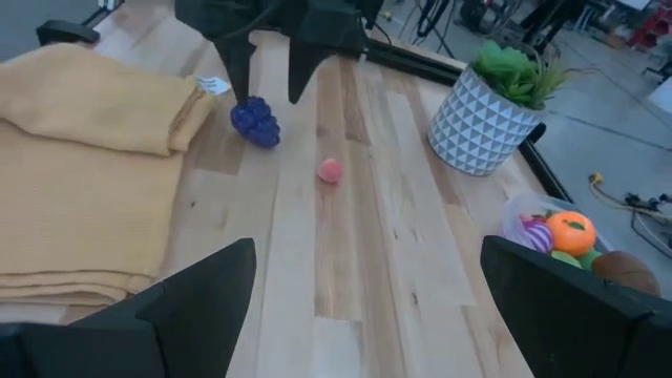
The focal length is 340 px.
Question: Determine whether point [554, 124] or point [25, 303] is closer to the camera.
Answer: point [25, 303]

Question: camera to point [566, 42] distance pls
In mm, please.
Answer: 4909mm

Question: Estimate how far from the lens point [32, 239] is. In mm, please.
Answer: 246mm

Question: Is it the case that point [366, 218] lies farther from the camera than point [453, 33]? (Y/N)
Answer: N

Question: Compute the depth of point [293, 24] in camera coordinates. In mm, please.
Answer: 312mm

Question: Not the pixel distance, the real one: how far is point [366, 218] from point [25, 303], in mm?
Answer: 294mm

